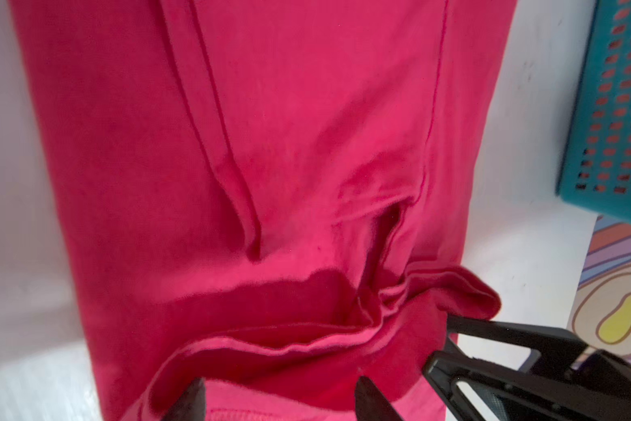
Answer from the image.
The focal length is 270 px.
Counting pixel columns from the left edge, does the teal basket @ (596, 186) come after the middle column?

Yes

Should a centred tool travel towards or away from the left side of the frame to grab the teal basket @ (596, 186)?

Away from

